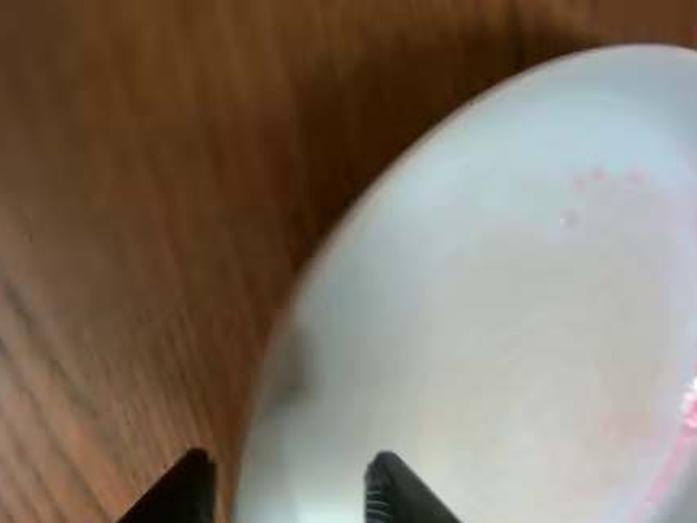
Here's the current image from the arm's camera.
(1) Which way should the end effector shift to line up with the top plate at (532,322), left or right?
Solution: right
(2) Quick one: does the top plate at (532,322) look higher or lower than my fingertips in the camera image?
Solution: higher
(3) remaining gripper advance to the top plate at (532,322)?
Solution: about 7.5 cm
